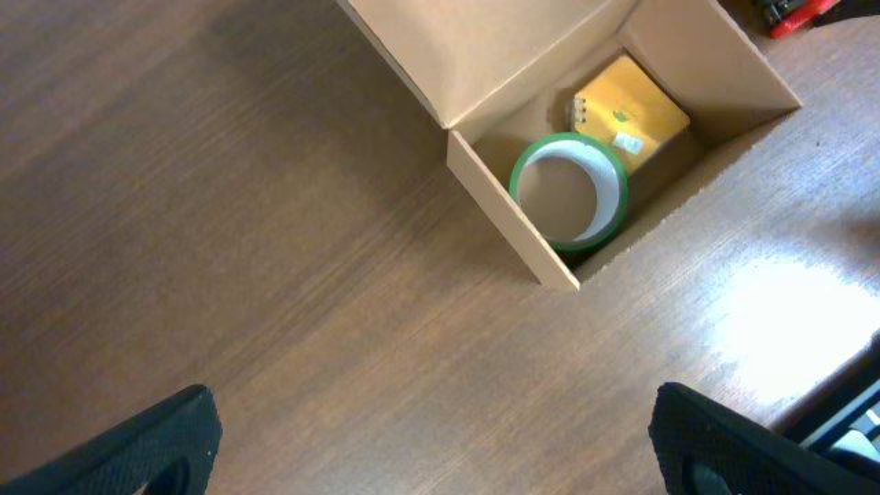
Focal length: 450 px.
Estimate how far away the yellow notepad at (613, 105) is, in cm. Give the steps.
Real span ≈ 7.9 cm
Edges: (591, 81), (656, 150)
Apparent span = √((656 − 591)² + (150 − 81)²) = 95 px
Distance from the camera = focal length × real span ÷ apparent span = 450 × 7.9 ÷ 95 = 37.4 cm
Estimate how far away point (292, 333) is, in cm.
38.7
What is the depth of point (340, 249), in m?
0.389
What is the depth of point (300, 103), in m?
0.395
